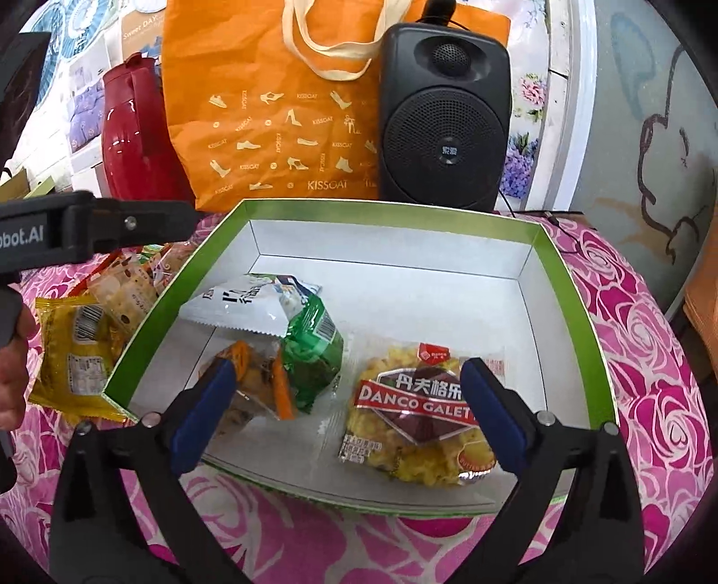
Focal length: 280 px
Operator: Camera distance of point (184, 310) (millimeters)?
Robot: 165 millimeters
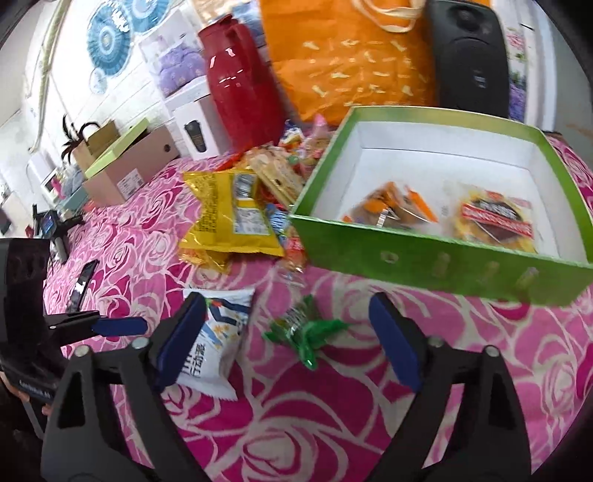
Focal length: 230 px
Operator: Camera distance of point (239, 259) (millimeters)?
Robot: 240 millimeters
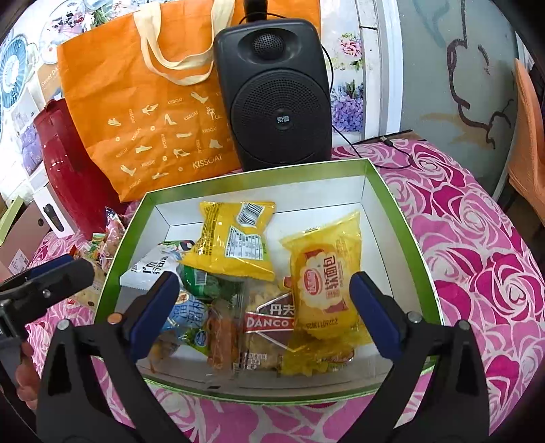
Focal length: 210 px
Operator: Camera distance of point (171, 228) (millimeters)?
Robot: 287 millimeters
